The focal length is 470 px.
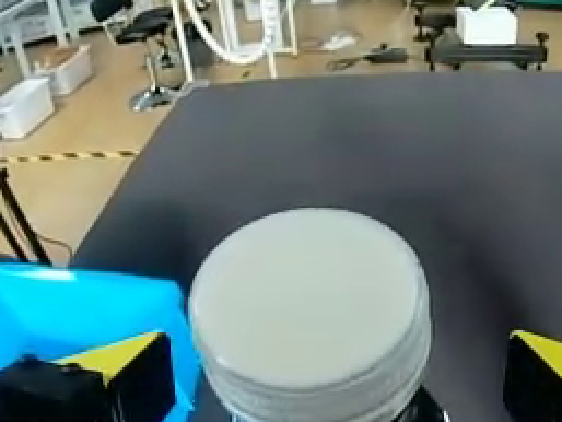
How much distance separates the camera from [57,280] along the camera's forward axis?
10.68 inches

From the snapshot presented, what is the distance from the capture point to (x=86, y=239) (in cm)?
41.0

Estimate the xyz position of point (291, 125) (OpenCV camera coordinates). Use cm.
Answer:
(1.1, -9.5, 51.0)

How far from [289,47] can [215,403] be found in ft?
9.048

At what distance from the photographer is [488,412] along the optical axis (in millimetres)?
228

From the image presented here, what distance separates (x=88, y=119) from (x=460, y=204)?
2502 millimetres

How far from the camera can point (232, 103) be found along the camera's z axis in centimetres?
57.4

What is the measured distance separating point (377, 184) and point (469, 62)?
215.8cm

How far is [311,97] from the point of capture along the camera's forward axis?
559 millimetres

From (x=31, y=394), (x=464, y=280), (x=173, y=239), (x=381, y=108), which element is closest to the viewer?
(x=31, y=394)

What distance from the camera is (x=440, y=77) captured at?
1.832 ft

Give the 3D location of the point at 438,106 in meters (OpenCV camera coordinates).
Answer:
(0.179, -0.120, 0.499)

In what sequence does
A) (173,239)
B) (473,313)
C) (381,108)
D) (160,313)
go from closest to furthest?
1. (160,313)
2. (473,313)
3. (173,239)
4. (381,108)

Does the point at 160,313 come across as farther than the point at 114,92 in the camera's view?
No

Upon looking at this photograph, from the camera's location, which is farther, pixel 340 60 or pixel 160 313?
pixel 340 60

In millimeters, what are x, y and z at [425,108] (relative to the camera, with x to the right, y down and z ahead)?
(163, -117, 500)

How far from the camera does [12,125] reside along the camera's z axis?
237.7cm

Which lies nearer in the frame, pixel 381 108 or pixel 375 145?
pixel 375 145

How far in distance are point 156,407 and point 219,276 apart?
0.052 meters

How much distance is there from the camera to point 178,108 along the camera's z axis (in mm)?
591

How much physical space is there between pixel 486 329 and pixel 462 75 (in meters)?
0.395

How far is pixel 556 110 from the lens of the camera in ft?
1.505

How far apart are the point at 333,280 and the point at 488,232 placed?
12.15 inches
